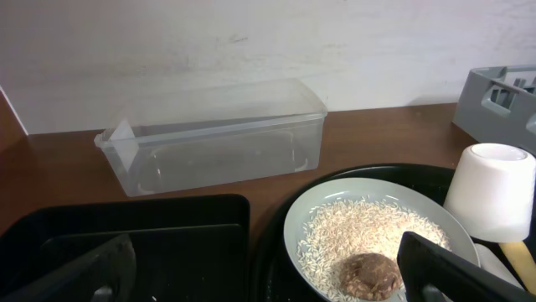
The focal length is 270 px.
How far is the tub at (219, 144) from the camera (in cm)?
34.8
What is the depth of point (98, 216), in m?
0.32
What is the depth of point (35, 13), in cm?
49.0
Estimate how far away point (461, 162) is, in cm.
29.0
